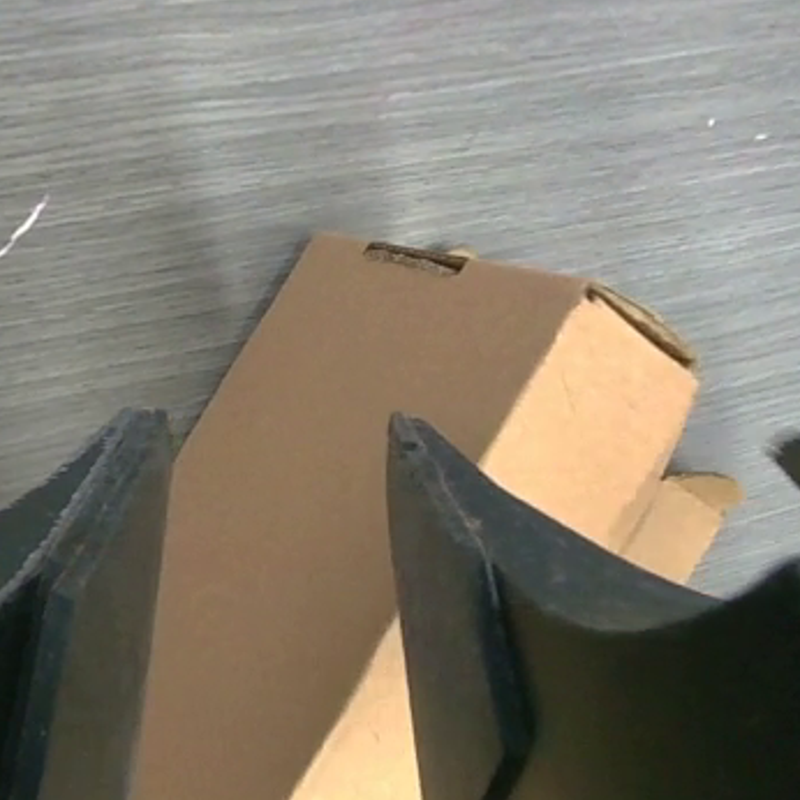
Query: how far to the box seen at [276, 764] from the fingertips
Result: 2.3 in
